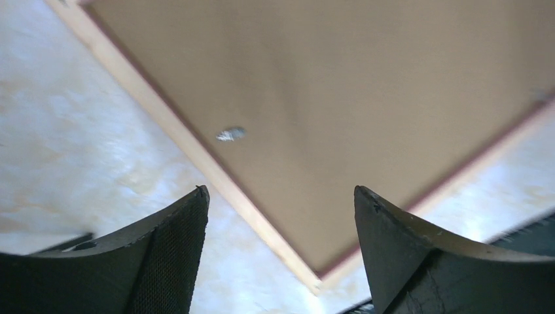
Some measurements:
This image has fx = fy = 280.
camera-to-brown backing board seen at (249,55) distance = 23cm
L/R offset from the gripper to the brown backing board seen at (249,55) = left by 3cm
